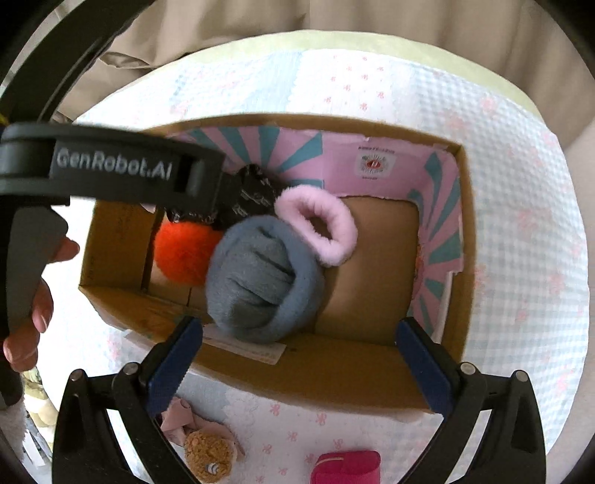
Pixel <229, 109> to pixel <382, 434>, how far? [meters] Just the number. 0.451
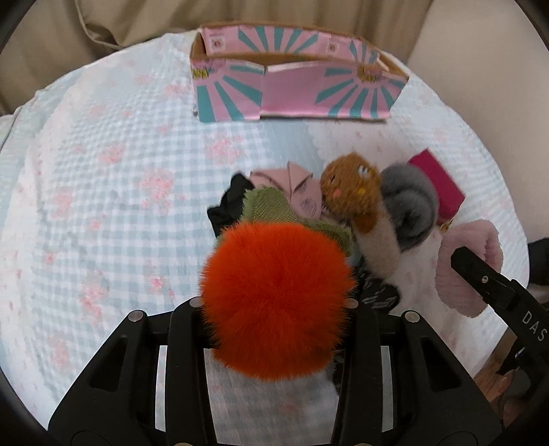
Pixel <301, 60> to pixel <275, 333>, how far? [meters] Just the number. 0.257
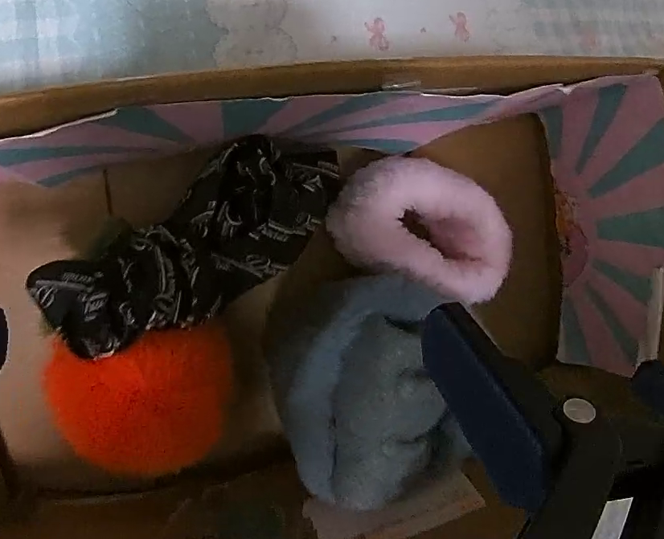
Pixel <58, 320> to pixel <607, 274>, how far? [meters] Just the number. 0.236
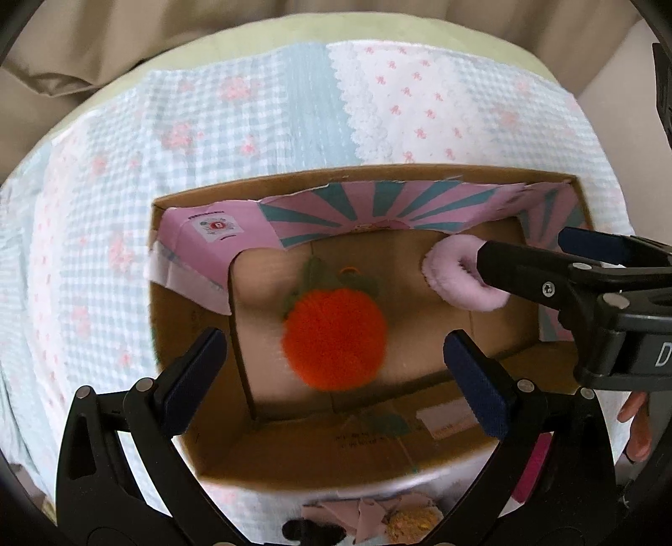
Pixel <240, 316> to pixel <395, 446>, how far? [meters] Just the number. 0.156
